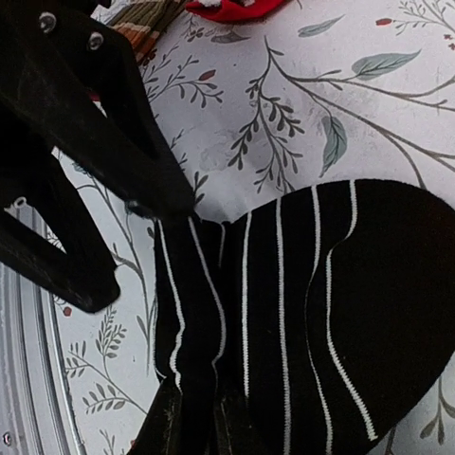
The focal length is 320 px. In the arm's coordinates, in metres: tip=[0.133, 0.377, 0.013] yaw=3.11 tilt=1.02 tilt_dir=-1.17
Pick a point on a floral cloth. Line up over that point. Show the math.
Floral cloth: at (348, 89)
Where the gripper would land: (199, 390)
Offset right in the image: about 0.068 m
Offset up in the image: about 0.103 m
Image right, in the arm's axes = (cos(yaw), sin(yaw)) = (cos(3.11), sin(3.11)) = (-1.000, 0.032)
Image up, in the arm's axes = (-sin(yaw), cos(yaw)) = (-0.032, -1.000)
Move = offset right * image right + offset up * image up = 0.068 * (-1.000, 0.032) + 0.103 * (-0.032, -1.000) = (-0.071, -0.101) m
Goal = tip + move = (0.133, 0.377) + (-0.071, -0.101) = (0.062, 0.276) m
Distance to move = sqrt((-0.071)^2 + (-0.101)^2) = 0.123 m
Lined up already (within 0.02 m)? 0.123 >= 0.02, so no
